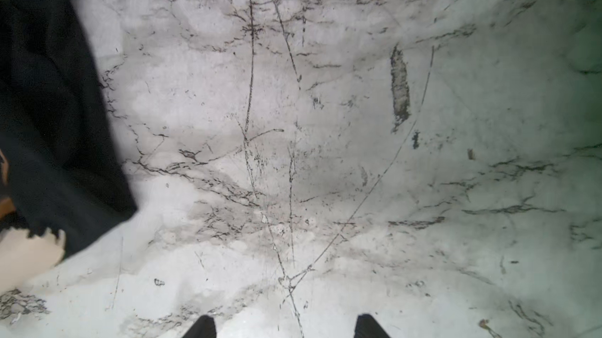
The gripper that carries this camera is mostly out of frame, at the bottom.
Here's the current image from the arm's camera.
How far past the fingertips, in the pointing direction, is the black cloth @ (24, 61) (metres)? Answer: 0.14 metres
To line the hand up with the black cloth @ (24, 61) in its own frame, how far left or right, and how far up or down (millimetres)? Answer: left: 201 millimetres, up: 93 millimetres
